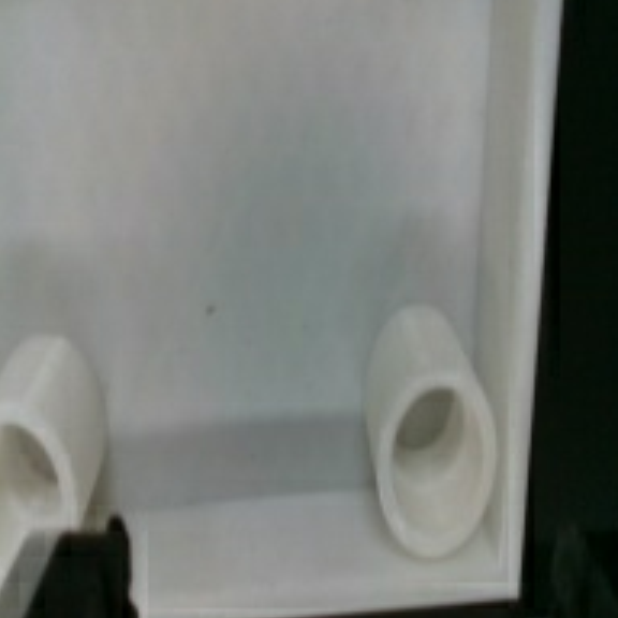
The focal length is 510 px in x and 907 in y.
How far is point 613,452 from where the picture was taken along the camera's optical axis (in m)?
0.176

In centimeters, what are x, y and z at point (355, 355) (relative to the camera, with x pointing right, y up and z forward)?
(1.5, -0.8, 15.8)

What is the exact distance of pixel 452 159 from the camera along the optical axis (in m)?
0.151

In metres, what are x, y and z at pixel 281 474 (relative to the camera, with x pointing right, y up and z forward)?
(-0.009, -0.030, 0.162)

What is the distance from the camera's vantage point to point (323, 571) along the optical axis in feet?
0.468

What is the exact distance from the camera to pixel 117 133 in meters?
0.143

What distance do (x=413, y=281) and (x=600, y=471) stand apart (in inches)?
3.18

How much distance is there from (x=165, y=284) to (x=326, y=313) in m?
0.048

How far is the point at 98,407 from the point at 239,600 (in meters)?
0.053

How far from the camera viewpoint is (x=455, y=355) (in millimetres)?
141

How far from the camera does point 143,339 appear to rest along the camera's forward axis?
153mm

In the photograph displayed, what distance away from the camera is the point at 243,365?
0.514 feet

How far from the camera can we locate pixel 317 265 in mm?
153

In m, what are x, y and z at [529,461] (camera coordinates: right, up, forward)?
(0.075, -0.029, 0.175)

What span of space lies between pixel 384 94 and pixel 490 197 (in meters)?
0.035

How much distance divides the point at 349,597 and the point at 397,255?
0.058m

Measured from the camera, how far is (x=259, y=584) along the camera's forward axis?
0.461 ft
